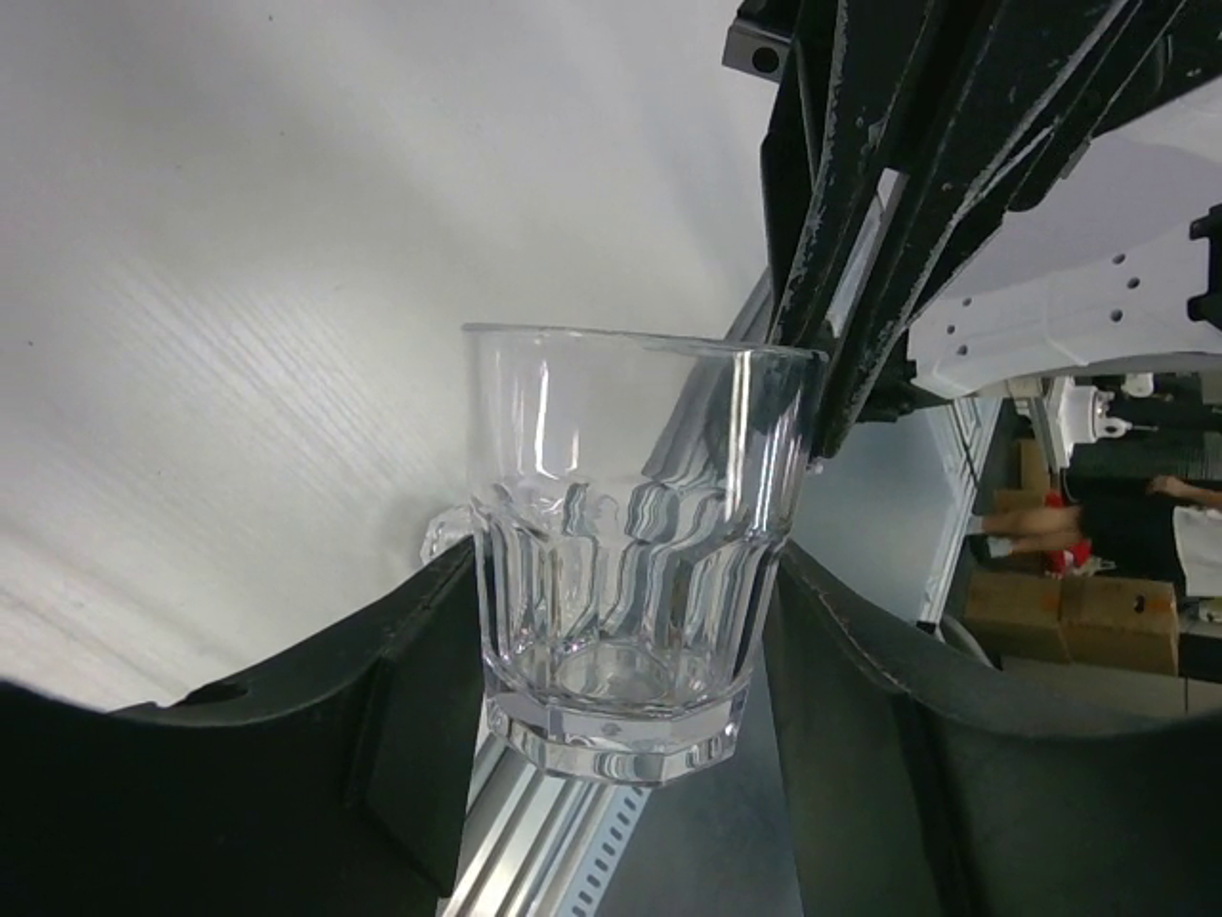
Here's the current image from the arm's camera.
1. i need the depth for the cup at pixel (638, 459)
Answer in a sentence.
The depth of the cup at pixel (638, 459) is 0.105 m.
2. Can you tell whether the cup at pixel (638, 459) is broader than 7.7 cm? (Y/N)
N
